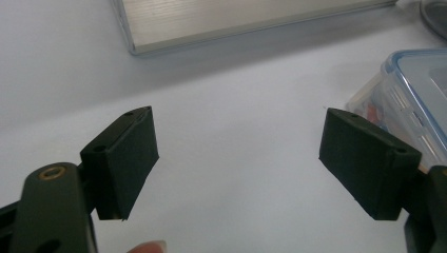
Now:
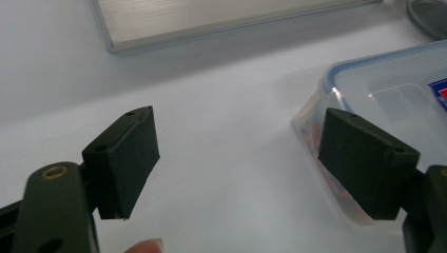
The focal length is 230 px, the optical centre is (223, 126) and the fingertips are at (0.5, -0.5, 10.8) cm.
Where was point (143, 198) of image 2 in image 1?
[151, 199]
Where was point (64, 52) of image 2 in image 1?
[90, 54]
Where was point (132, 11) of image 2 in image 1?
[152, 16]
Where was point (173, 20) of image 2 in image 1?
[190, 24]
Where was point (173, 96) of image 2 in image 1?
[189, 96]
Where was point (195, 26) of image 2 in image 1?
[212, 30]
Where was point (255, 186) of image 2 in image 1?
[264, 186]
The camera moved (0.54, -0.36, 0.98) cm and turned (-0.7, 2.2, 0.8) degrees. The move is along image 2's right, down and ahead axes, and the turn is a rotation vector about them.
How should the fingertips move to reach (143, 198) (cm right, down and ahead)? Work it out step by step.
Same point in image 1: (151, 199)
Lens distortion: small
With the camera's turn undone = (151, 199) rotated by (0.7, -2.2, -0.8) degrees = (143, 198)
Disparity in x = 143 − 143 = 0 px, too small to triangulate
Depth by eye ≈ 16.5 cm
Right of the camera = (x − centre x) × depth / focal length = (143 − 223) × 16.5 / 230 = -5.7 cm
Down from the camera = (y − centre y) × depth / focal length = (198 − 126) × 16.5 / 230 = 5.2 cm
From the fingertips = (right, down, depth) − fingertips = (-5.7, 5.2, 16.5) − (0.5, -0.5, 10.8) = (-6.2, 5.7, 5.7) cm
Is that point where the fingertips would close? no
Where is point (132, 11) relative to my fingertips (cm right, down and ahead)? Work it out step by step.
Same point in image 1: (152, 16)
Lens distortion: small
With the camera's turn undone = (152, 16) rotated by (0.7, -2.2, -0.8) degrees = (140, 12)
Disparity in x = 140 − 132 = 8 px, too small to triangulate
Depth by eye ≈ 22.8 cm
Right of the camera ≈ -9.2 cm
Down from the camera ≈ -11.6 cm
From the fingertips = (right, down, depth) − fingertips = (-9.2, -11.6, 22.8) − (0.5, -0.5, 10.8) = (-9.7, -11.1, 12.0) cm
Is that point where the fingertips would close? no
